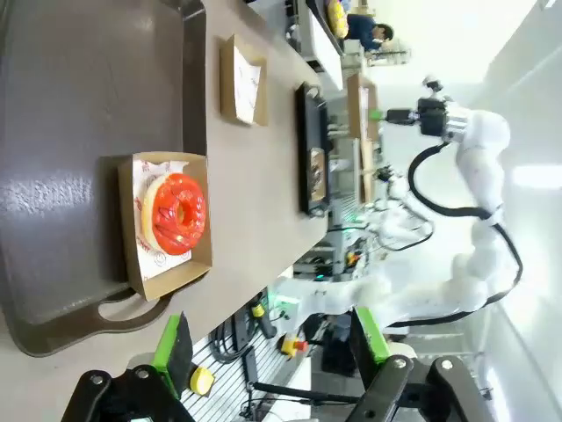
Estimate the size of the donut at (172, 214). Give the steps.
Physical size ~ 8.8 cm
Edge pixels: (173, 173), (173, 254)
Size in the image = 254 - 173 = 81 px
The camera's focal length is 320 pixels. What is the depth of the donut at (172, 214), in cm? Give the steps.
Depth = focal length * physical size / size in the image = 320 * 8.8 / 81 = 34.8 cm
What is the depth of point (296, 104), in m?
0.844
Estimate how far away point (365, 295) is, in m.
1.005
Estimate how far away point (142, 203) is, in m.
0.298
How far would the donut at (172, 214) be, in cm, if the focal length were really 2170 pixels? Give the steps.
Depth = focal length * physical size / size in the image = 2170 * 8.8 / 81 = 235.8 cm
